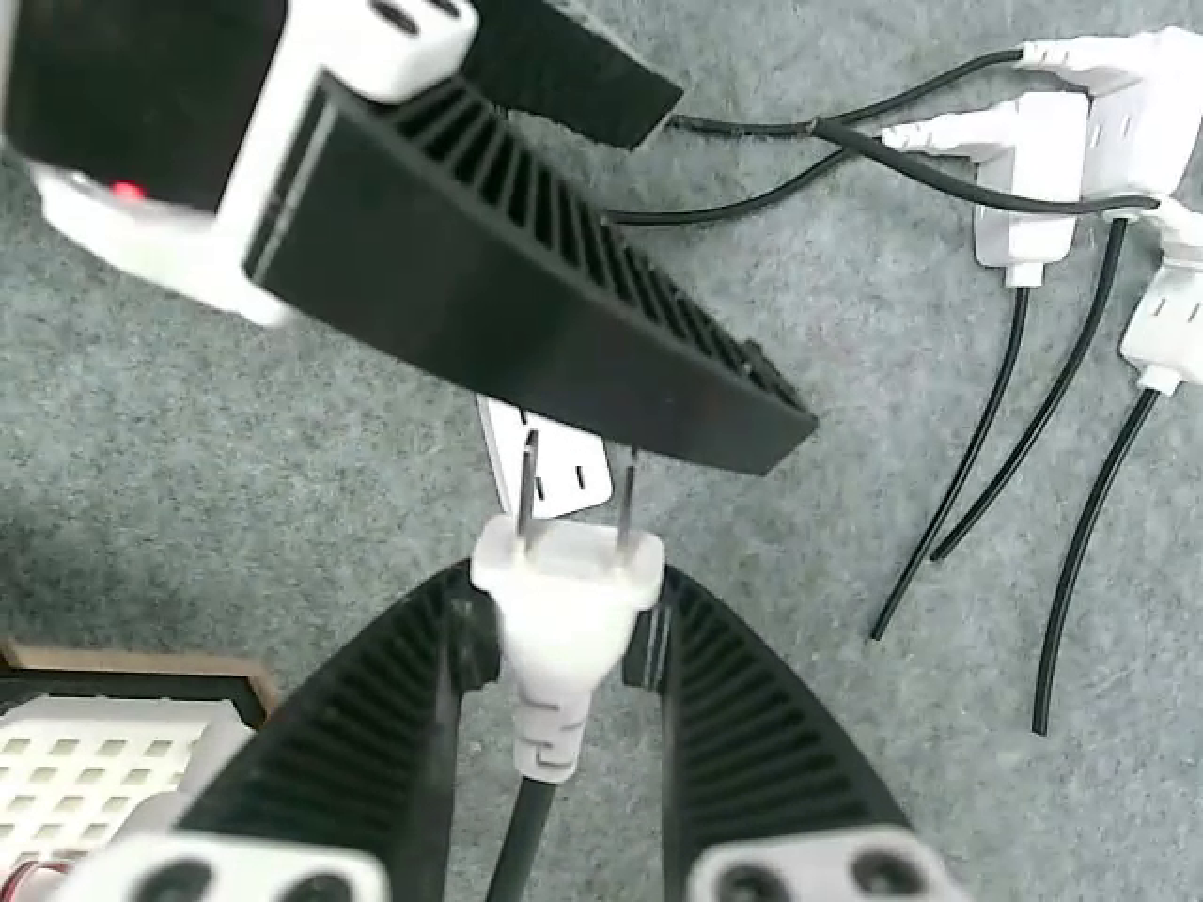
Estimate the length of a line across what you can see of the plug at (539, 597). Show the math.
Actual span ≈ 2.4 cm
Opposite edges: (472, 565), (630, 640)
Apparent span = √((630 − 472)² + (640 − 565)²) = 175 px
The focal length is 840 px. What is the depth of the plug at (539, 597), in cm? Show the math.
Distance = focal length × actual span ÷ apparent span = 840 × 2.4 ÷ 175 = 11.5 cm
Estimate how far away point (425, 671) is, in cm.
10.3
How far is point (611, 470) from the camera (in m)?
0.26
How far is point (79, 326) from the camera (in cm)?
21.9
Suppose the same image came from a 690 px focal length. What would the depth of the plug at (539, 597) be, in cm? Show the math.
Distance = focal length × actual span ÷ apparent span = 690 × 2.4 ÷ 175 = 9.5 cm
